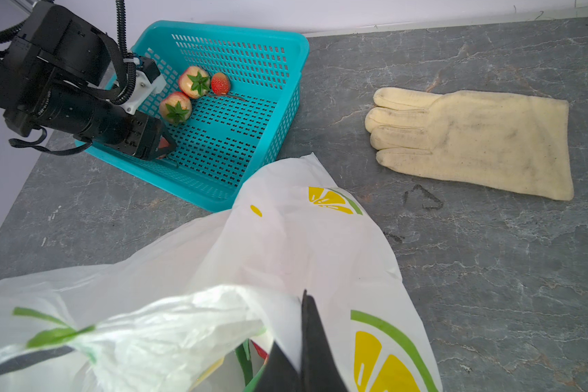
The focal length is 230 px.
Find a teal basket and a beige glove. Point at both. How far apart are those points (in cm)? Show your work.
Teal basket: at (230, 138), depth: about 43.6 cm
Beige glove: at (486, 138), depth: about 31.4 cm
Gap in the image plane: about 38.4 cm
Depth gap = 43.6 - 31.4 = 12.2 cm
Total distance = sqrt(gap in the image plane^2 + depth gap^2) = sqrt(38.4^2 + 12.2^2) = 40.3 cm
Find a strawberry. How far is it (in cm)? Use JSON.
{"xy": [174, 108], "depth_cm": 43.9}
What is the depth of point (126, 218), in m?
0.44
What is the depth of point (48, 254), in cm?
46.1
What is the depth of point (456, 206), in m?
0.30
